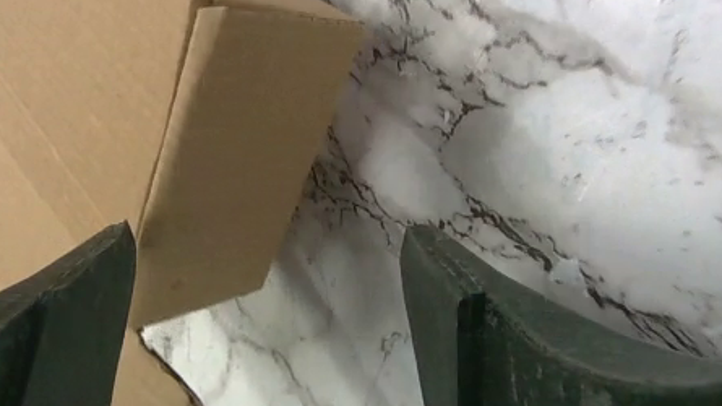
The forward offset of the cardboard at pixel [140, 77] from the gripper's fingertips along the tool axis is 0.034 m.
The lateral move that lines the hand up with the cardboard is 0.031 m left.
